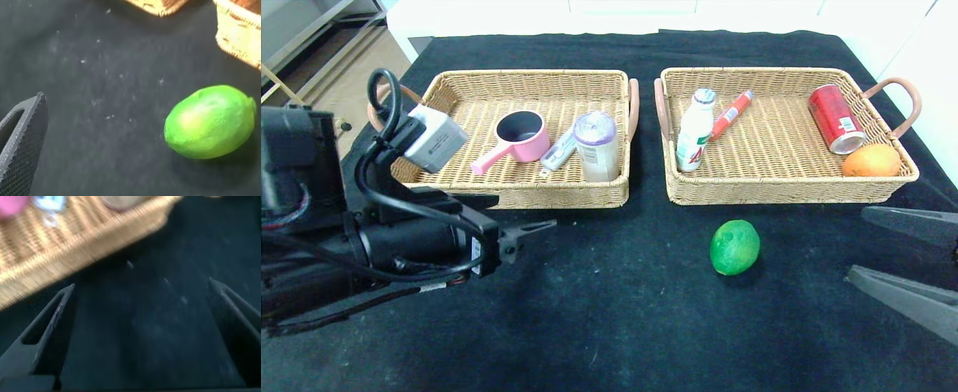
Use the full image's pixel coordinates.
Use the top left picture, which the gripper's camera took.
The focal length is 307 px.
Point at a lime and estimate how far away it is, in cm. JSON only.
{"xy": [210, 122], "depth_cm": 25.6}
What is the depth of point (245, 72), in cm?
33.3
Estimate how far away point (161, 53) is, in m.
0.380
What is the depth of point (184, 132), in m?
0.267
